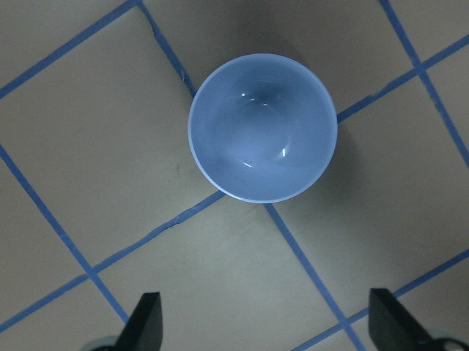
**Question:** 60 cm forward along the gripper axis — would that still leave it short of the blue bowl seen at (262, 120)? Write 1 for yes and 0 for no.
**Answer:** 0

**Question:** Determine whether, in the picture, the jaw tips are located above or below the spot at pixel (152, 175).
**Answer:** Below

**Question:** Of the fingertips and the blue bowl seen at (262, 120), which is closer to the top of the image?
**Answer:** The blue bowl seen at (262, 120)

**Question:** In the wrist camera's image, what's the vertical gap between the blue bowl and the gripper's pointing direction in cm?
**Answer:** Up 9.6 cm

